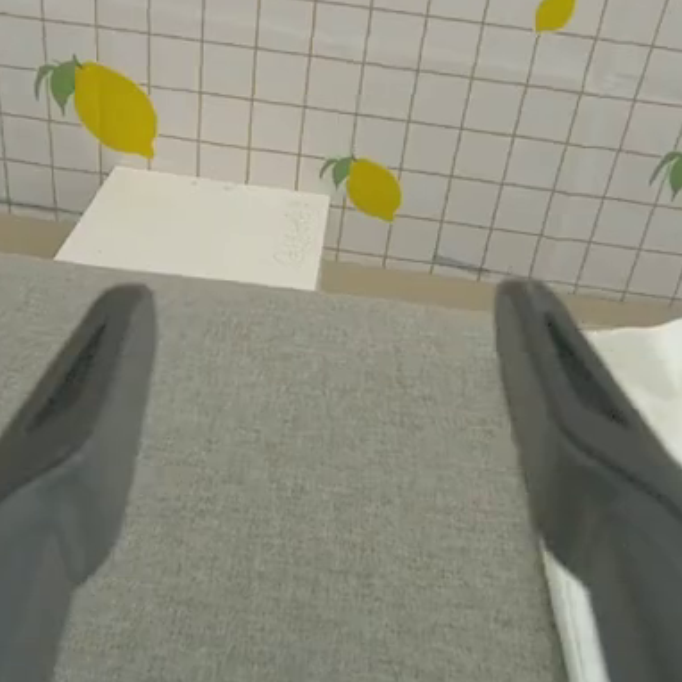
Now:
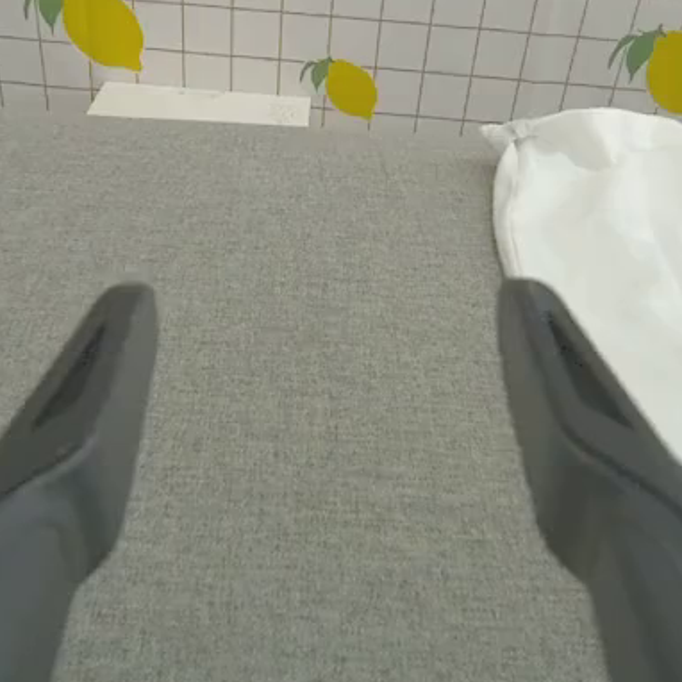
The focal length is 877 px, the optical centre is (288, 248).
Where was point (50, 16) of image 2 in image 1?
[61, 97]
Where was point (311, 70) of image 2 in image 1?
[332, 168]
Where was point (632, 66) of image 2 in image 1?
[676, 184]
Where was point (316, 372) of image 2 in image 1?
out of view
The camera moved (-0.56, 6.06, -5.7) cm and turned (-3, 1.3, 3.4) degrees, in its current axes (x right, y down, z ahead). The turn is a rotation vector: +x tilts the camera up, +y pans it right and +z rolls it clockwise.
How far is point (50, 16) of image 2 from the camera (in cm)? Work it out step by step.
Match in image 1: (61, 97)
Lens distortion: small
With the camera's turn undone = (61, 97) rotated by (3, -1.3, -3.4) degrees = (27, 63)
Parallax in y = 63 − 16 = 47 px
Pixels from centre = 63 − 248 = -185 px
Depth = (focal length × move down − pixels from centre × move ahead) / parallax = (877 × 6.06 − (-185) × (-5.7)) / 47 = (5314.62 − 1054.5) / 47 = 4260.12 / 47 = 90.6 cm
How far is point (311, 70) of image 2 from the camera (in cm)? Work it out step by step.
Match in image 1: (332, 168)
Lens distortion: small
With the camera's turn undone = (332, 168) rotated by (3, -1.3, -3.4) degrees = (306, 120)
Parallax in y = 120 − 70 = 50 px
Pixels from centre = 120 − 248 = -128 px
Depth = (focal length × move down − pixels from centre × move ahead) / parallax = (877 × 6.06 − (-128) × (-5.7)) / 50 = (5314.62 − 729.6) / 50 = 4585.02 / 50 = 91.7 cm
